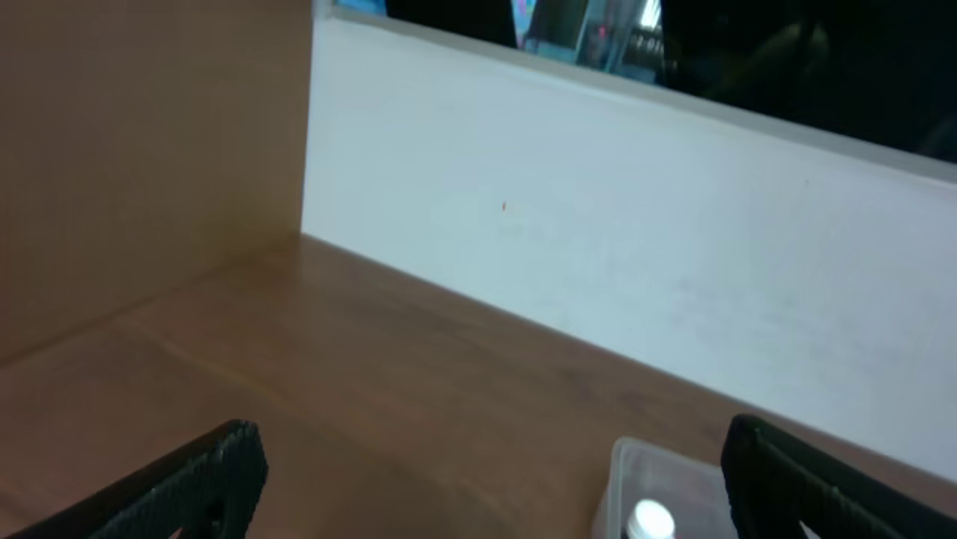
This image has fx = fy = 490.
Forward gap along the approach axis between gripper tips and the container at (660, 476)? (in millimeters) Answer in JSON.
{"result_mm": 239}
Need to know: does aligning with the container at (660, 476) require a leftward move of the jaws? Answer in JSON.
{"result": false}
